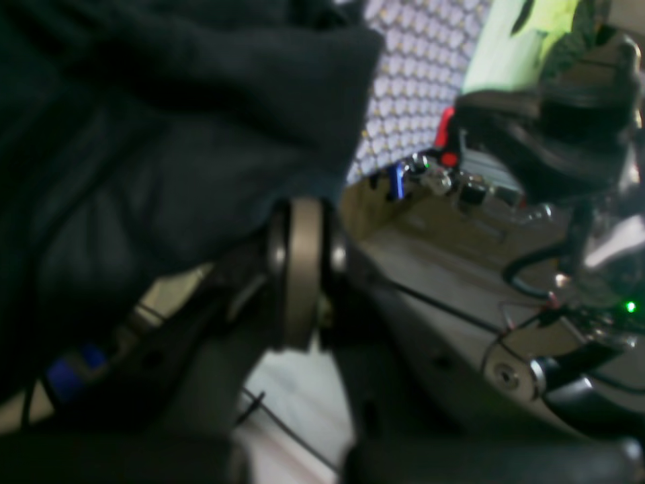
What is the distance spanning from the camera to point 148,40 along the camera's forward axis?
0.126 meters

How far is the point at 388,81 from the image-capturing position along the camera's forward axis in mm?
350

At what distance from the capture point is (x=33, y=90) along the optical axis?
4.53 inches

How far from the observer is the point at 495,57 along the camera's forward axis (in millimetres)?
569

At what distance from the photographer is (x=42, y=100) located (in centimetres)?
11.7

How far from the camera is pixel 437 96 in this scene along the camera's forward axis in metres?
0.460

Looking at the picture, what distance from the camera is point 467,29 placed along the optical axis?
0.443m

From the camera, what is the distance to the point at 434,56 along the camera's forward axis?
404mm
